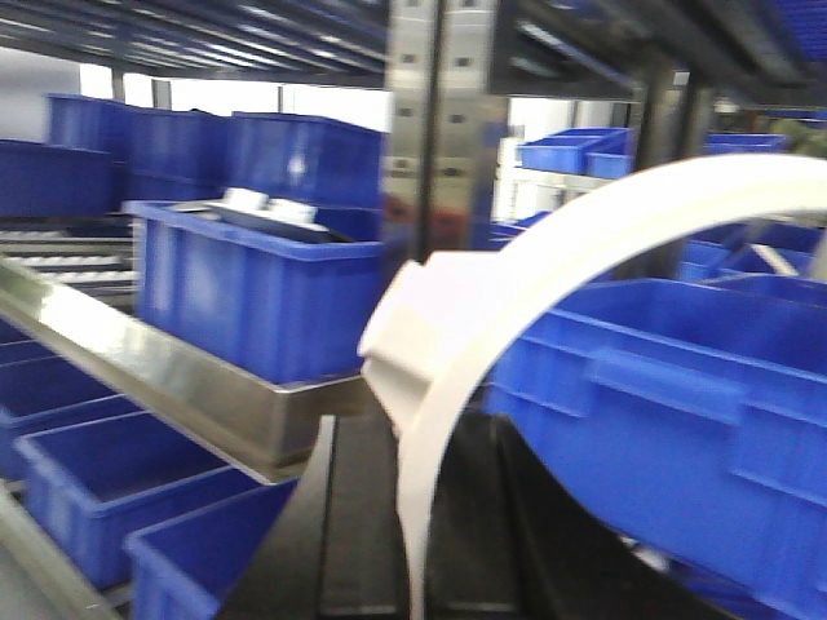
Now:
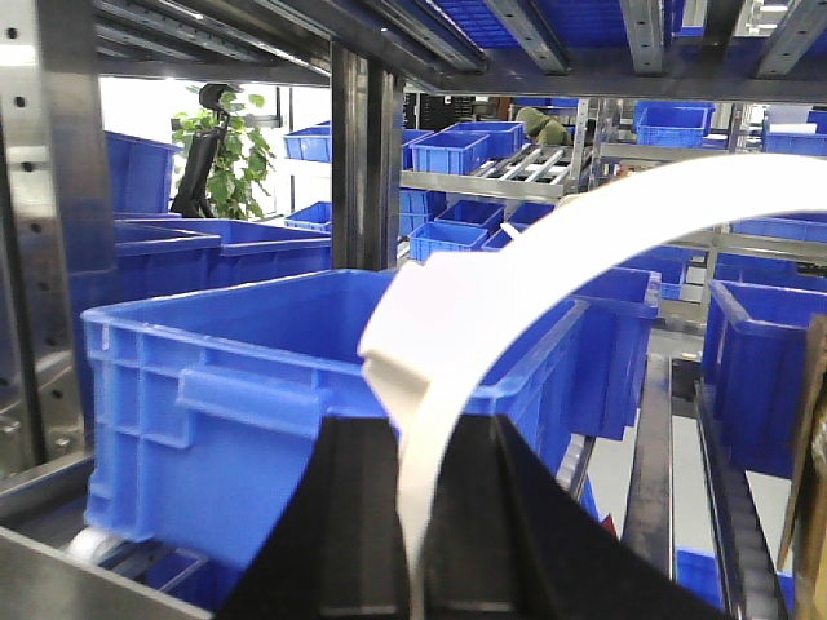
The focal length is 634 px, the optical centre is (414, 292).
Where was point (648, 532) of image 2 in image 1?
out of view
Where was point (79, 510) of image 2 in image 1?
hidden
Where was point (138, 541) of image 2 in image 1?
hidden
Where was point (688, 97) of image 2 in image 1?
out of view
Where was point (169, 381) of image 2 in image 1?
[574, 359]
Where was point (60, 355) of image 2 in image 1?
hidden
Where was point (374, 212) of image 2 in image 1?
hidden
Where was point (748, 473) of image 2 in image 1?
out of view
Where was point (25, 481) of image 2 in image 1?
hidden
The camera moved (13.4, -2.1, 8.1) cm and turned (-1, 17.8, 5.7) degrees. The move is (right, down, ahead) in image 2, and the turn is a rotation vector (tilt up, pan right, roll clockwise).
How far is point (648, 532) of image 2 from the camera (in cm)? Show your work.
Match in image 1: out of view, so can't triangulate
Estimated depth ≈ 55.0 cm
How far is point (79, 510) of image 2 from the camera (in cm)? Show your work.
Match in image 1: hidden, so can't triangulate
Estimated depth ≈ 50.8 cm
